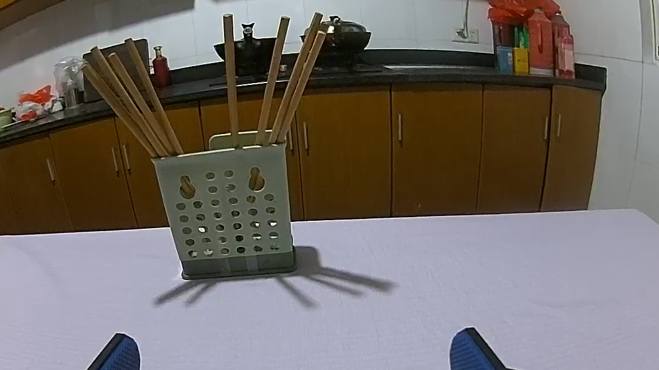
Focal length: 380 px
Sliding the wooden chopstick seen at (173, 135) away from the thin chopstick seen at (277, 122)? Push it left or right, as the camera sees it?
Left.
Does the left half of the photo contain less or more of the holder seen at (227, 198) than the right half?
More.
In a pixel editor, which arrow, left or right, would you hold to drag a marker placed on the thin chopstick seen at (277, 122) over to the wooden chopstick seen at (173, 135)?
Left.
